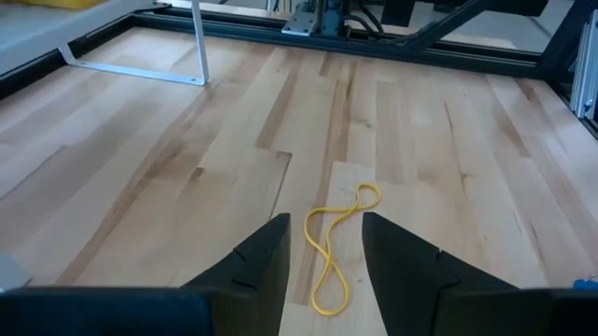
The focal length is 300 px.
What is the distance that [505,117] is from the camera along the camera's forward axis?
40.1cm

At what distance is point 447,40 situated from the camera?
540 mm

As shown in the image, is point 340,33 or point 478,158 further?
point 340,33

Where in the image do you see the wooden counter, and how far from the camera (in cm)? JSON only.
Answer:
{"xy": [168, 168], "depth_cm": 29.4}

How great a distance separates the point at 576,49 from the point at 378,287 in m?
0.563

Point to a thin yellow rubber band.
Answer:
(328, 258)

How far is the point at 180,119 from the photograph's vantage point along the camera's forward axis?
0.353m

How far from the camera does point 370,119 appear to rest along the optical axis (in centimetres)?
37.6

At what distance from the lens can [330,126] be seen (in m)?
0.360

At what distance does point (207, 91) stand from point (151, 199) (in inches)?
7.38

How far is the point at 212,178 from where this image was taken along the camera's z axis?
0.943ft

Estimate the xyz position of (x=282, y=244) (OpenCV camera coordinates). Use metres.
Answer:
(-0.005, 0.020, 0.081)

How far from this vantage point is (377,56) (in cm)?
50.8

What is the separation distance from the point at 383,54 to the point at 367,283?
0.407m

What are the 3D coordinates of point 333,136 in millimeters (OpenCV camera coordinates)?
(36, -39, 346)

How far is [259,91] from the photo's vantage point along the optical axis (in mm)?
410

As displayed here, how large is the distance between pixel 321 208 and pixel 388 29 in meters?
0.482

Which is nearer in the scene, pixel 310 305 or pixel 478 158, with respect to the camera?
pixel 310 305

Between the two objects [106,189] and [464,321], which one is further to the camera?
[106,189]
